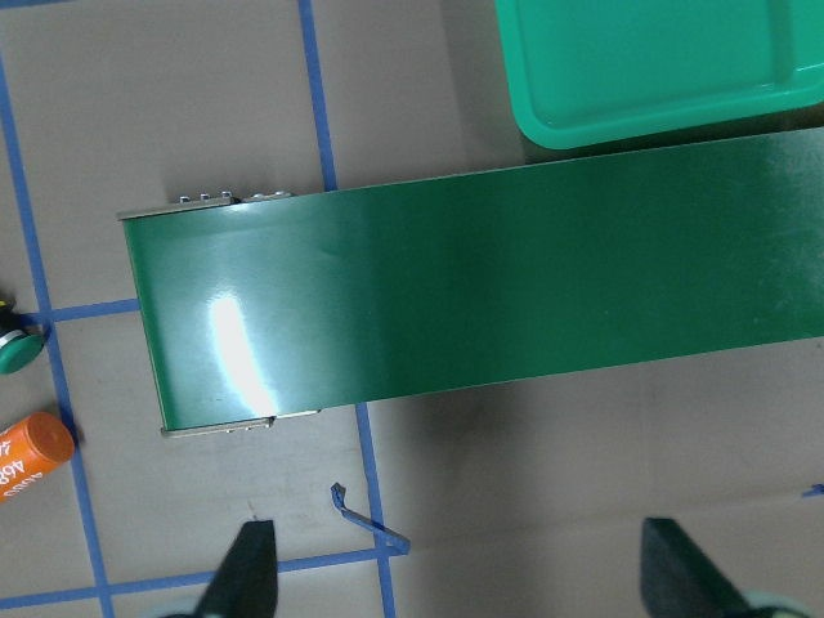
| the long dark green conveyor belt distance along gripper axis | 25.9 cm. |
